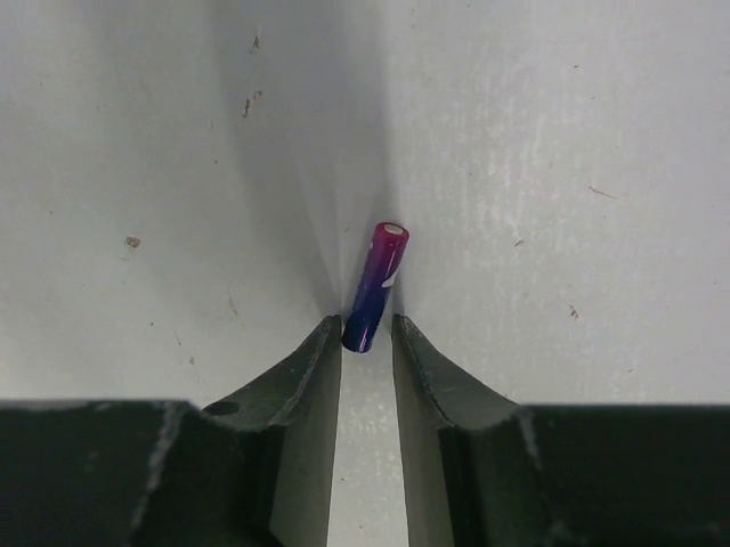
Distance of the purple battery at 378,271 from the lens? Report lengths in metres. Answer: 0.134 m.
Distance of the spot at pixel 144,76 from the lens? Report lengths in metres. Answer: 0.116 m.
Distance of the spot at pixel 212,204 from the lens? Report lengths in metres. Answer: 0.132 m.
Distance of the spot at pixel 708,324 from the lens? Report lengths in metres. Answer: 0.148 m.
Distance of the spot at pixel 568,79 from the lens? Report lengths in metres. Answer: 0.114 m.
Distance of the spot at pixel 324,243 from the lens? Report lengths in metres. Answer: 0.137 m.
